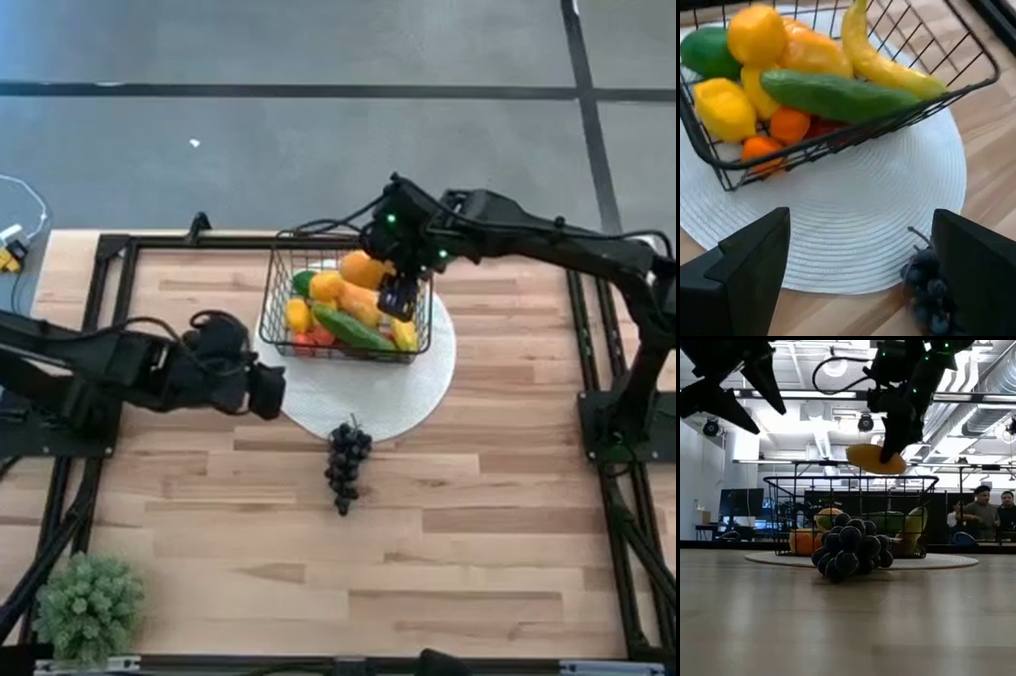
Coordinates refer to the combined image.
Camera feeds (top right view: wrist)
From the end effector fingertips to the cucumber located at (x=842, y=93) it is 20 cm.
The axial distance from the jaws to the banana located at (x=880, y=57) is 27 cm.
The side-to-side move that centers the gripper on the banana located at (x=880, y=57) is 4 cm to the right.
